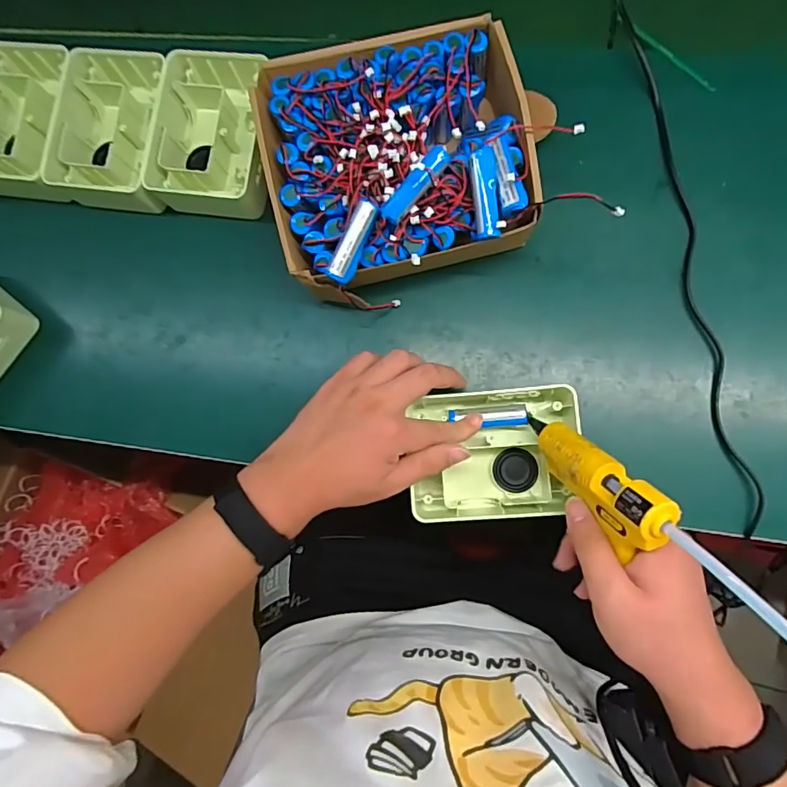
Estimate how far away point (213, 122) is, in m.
0.47
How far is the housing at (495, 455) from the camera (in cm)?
43.5
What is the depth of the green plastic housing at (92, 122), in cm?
50.9
